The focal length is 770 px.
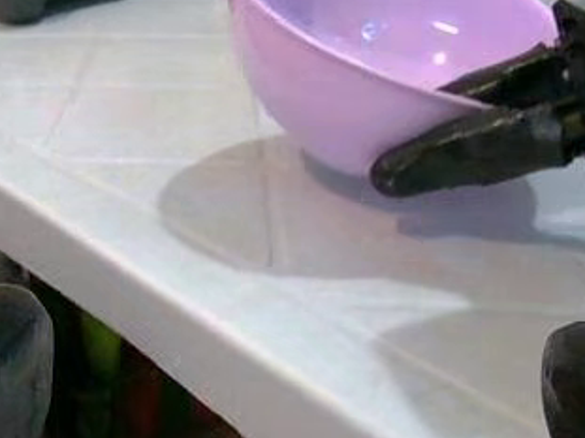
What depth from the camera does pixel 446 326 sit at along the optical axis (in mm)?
249

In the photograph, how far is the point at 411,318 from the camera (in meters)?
0.254

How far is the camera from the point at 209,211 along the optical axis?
0.323m

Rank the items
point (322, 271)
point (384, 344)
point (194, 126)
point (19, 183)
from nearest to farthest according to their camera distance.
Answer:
point (384, 344) < point (322, 271) < point (19, 183) < point (194, 126)

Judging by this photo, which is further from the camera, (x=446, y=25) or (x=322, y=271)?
(x=446, y=25)

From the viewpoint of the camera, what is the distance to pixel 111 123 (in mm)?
416

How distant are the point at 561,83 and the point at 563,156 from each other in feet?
0.078

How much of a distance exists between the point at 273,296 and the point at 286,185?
0.287 feet

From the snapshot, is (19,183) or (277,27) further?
(19,183)

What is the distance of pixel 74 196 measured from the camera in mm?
339

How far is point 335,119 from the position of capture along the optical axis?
0.281 m

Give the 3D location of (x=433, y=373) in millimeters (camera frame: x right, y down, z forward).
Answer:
(42, 47, 229)

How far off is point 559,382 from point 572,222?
0.228m

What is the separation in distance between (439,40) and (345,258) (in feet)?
0.451

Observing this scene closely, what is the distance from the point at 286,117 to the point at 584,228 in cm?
12.4

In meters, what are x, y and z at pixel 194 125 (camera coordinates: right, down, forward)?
(-0.053, -0.050, 0.410)

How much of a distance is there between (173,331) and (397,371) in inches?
3.52

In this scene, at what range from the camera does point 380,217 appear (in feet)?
1.033

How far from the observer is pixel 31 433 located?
0.089 meters

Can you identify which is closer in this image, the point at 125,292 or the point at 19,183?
the point at 125,292

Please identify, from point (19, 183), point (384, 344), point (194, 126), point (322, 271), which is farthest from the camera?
point (194, 126)

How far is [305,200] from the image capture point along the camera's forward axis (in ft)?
1.082

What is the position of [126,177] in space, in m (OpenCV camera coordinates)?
(-0.078, -0.019, 0.355)
